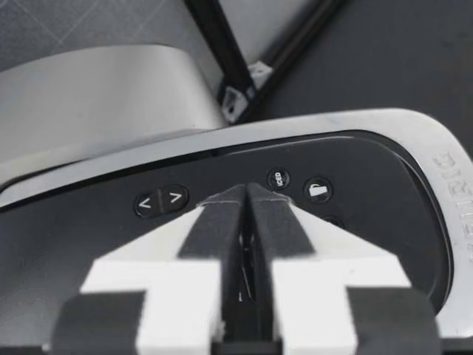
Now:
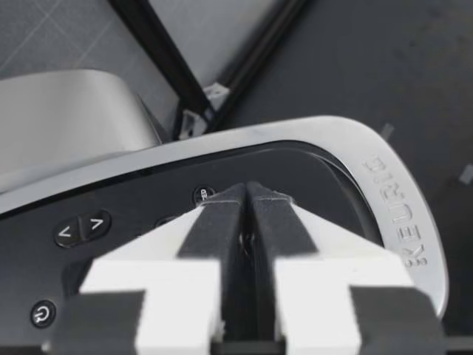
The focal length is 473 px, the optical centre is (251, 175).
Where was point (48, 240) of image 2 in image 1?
[129, 210]
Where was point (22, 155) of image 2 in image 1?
[97, 126]
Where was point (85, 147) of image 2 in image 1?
[158, 122]
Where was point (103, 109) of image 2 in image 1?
[174, 86]
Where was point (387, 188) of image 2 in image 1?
[455, 184]
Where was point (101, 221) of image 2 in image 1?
[180, 196]
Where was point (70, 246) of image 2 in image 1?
[149, 217]
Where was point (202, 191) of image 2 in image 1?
[277, 174]
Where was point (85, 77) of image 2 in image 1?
[155, 52]
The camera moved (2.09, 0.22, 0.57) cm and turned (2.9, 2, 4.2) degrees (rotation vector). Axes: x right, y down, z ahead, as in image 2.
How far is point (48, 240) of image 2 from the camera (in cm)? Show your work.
Same point in image 1: (129, 210)
Lens distortion: small
Corrected for the turn = (129, 210) rotated by (-2.9, -2, -4.2) degrees = (114, 244)
Disparity in x = 114 - 48 = 66 px
Pixels from centre = 114 - 251 = -137 px
Depth = (focal length · move right - pixels from centre · move ahead) / disparity = (473 · 2.09 - (-137) · 0.57) / 66 = (988.57 - (-78.09)) / 66 = 1066.66 / 66 = 16.2 cm
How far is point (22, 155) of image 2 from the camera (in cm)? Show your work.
Same point in image 1: (97, 126)
Lens distortion: small
Corrected for the turn = (97, 126) rotated by (-2.9, -2, -4.2) degrees = (77, 162)
Disparity in x = 77 - 22 = 55 px
Pixels from centre = 77 - 251 = -174 px
Depth = (focal length · move right - pixels from centre · move ahead) / disparity = (473 · 2.09 - (-174) · 0.57) / 55 = (988.57 - (-99.18)) / 55 = 1087.75 / 55 = 19.8 cm
